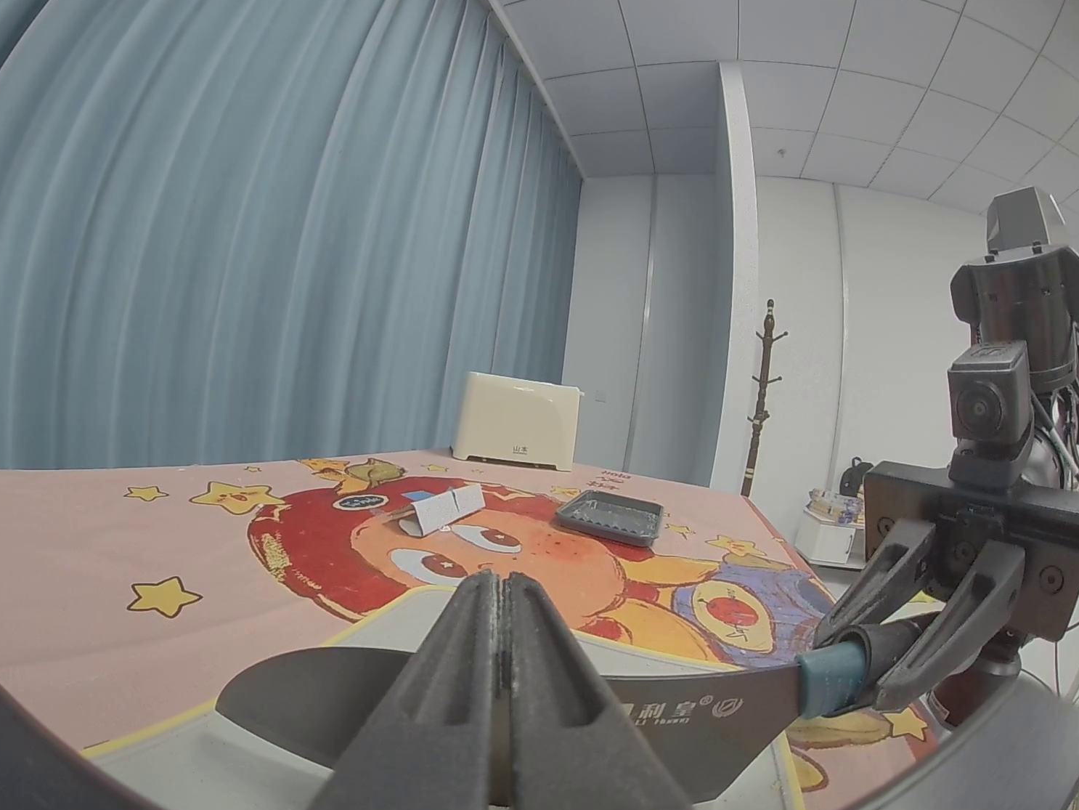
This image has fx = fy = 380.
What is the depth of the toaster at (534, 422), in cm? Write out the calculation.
Real size: about 21.9 cm
Endpoints: (460, 414), (577, 428)
Apparent size = sqrt((577 - 460)^2 + (428 - 414)^2) = 118 px
Distance = focal length * real size / apparent size = 380 * 21.9 / 118 = 70.5 cm
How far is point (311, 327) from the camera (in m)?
1.009
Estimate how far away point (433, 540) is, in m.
0.290
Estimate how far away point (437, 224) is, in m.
1.382
